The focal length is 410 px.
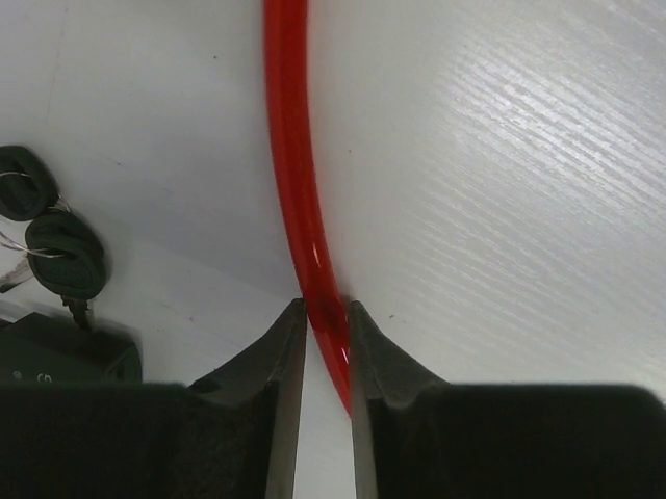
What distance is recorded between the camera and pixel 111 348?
0.163 m

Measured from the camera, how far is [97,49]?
0.410 ft

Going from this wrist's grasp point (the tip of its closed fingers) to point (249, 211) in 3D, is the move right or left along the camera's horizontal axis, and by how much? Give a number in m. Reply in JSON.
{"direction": "left", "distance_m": 0.026}

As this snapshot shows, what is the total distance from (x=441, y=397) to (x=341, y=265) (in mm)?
110

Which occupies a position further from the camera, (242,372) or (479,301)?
(479,301)

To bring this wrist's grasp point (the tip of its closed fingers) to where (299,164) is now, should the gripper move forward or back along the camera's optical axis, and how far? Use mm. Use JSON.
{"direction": "back", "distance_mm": 25}

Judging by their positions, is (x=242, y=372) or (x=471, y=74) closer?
(x=242, y=372)

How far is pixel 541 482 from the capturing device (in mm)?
30

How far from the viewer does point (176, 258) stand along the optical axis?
6.03 inches

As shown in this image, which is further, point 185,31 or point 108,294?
point 108,294

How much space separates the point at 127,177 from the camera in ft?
0.466

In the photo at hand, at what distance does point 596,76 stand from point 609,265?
0.059 m

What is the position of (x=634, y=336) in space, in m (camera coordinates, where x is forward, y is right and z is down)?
(0.138, 0.103, 0.028)

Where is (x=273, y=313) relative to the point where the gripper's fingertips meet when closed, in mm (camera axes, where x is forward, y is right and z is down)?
(8, -20, 4)

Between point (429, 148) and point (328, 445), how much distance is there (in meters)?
0.138

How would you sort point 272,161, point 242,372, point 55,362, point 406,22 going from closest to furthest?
point 242,372 → point 406,22 → point 272,161 → point 55,362

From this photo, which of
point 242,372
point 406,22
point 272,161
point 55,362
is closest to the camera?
point 242,372

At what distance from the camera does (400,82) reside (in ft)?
0.381

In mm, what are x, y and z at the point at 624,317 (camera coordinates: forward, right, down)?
(136, 99, 21)

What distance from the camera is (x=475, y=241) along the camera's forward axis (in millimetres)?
133

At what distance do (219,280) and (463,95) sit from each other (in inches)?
4.16

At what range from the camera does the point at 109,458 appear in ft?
0.102

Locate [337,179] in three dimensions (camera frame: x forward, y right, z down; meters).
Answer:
(0.131, 0.001, -0.024)

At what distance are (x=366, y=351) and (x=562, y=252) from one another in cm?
7.8

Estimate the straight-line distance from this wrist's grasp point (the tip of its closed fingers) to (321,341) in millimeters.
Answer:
14

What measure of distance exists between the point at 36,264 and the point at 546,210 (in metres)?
0.179

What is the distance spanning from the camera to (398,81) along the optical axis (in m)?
0.116
